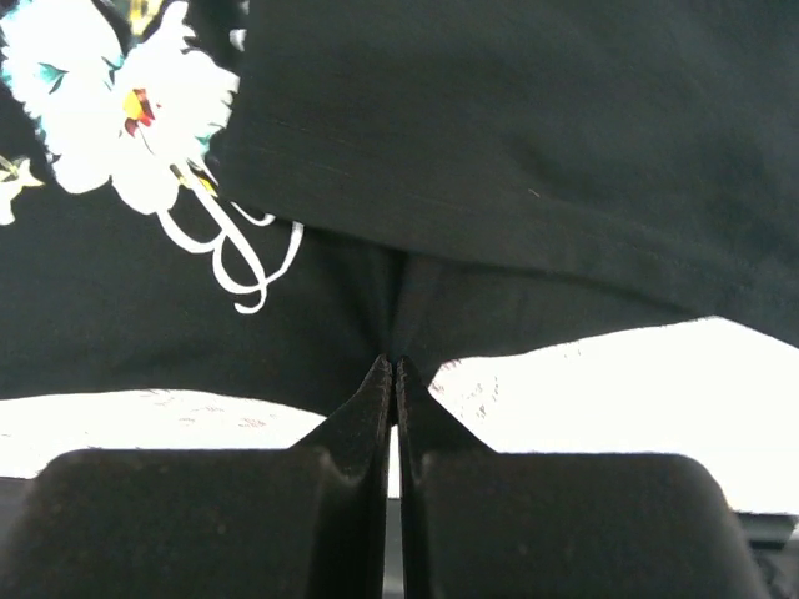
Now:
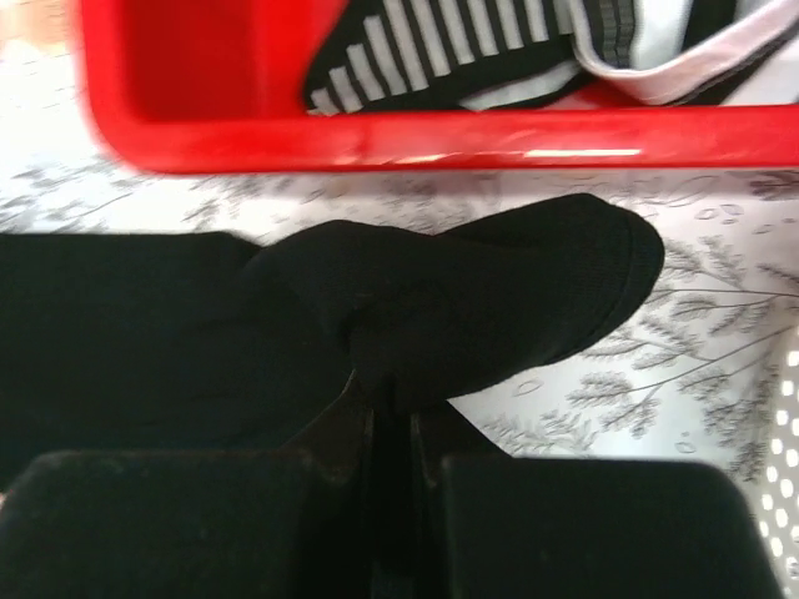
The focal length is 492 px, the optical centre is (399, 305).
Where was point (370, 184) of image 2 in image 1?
out of view
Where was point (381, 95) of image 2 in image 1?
out of view
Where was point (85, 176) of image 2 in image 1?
out of view
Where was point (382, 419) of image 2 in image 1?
on the gripper
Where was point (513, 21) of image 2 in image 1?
out of view
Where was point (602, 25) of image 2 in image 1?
out of view
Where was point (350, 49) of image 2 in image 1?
out of view
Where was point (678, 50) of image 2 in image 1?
out of view
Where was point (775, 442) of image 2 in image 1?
out of view
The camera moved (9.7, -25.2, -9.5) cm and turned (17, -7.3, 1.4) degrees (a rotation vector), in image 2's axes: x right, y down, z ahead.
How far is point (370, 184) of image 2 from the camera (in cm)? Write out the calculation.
Same point in image 1: out of view, so can't triangulate
Depth by eye ≈ 19.8 cm
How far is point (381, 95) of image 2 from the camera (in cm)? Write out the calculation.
Same point in image 1: out of view, so can't triangulate
Depth by eye ≈ 17.6 cm
